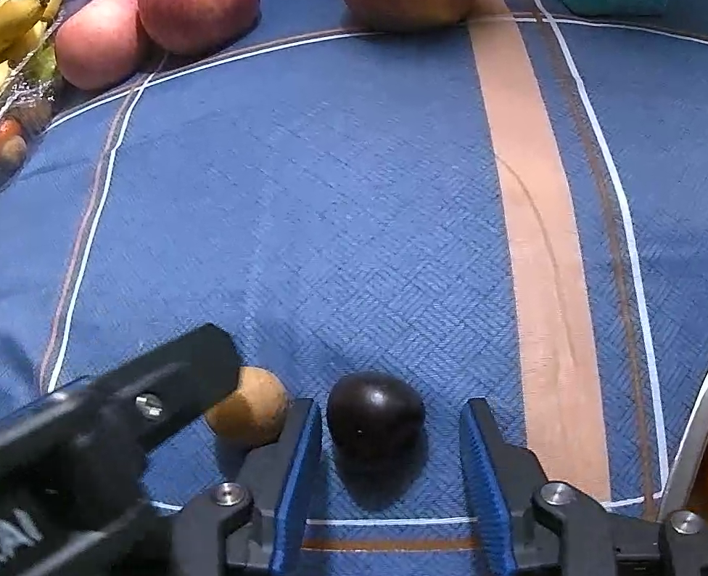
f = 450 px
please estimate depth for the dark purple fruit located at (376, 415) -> 11.3 centimeters.
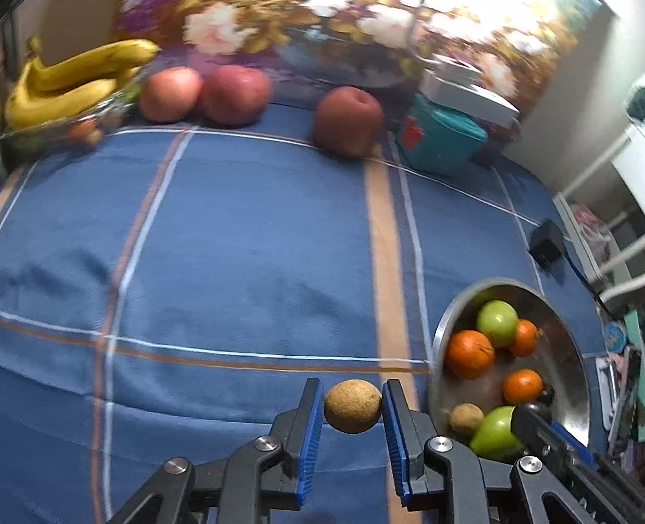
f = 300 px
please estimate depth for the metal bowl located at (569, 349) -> 23.6 centimeters.
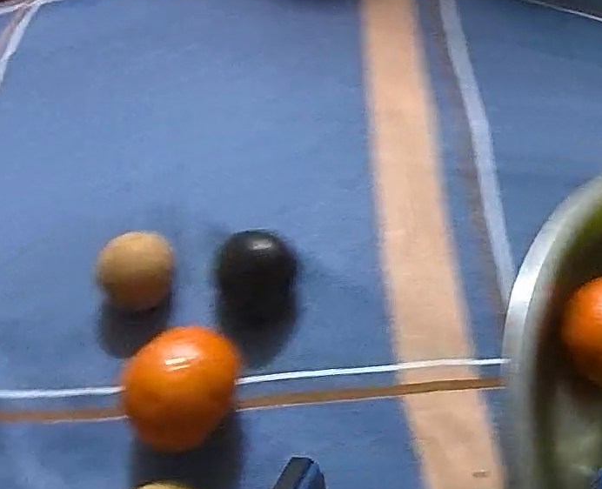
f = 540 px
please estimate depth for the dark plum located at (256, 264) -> 16.3 centimeters.
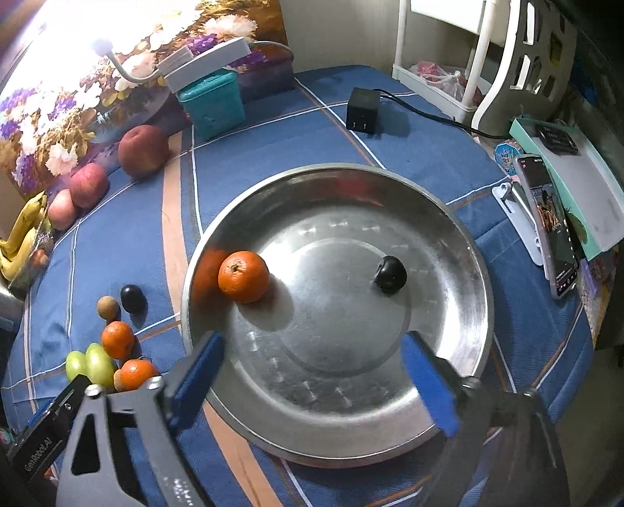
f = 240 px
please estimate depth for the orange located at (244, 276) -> 16.3 centimeters.
